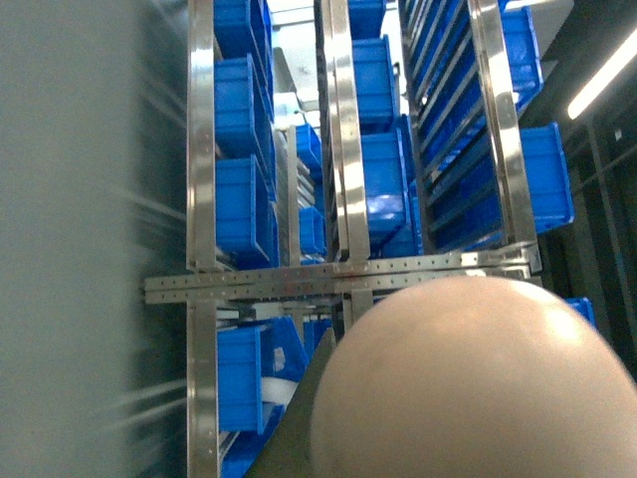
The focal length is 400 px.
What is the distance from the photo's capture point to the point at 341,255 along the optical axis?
4.532ft

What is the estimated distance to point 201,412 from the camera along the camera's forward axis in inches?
52.61

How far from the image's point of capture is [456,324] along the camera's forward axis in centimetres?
7.5

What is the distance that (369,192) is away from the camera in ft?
4.564

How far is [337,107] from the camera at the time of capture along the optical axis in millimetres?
1432

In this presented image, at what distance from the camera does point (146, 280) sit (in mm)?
1555

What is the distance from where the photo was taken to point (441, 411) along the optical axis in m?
0.066

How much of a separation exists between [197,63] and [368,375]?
66.36 inches

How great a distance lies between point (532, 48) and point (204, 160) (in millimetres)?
1262

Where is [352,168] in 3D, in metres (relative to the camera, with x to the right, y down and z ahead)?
(0.089, -0.291, 1.389)

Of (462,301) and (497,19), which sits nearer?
(462,301)

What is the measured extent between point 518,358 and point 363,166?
138.2 centimetres

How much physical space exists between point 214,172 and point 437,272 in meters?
0.863

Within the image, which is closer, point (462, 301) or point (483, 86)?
point (462, 301)

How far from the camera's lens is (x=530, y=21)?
57.82 inches

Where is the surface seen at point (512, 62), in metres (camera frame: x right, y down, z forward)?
(0.688, -0.712, 1.479)

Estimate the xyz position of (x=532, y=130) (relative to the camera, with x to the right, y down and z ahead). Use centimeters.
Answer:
(69.8, -41.6, 135.3)

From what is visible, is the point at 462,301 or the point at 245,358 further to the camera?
the point at 245,358

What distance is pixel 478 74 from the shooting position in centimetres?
146.8

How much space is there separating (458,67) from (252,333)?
1391mm

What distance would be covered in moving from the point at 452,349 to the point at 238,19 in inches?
72.02
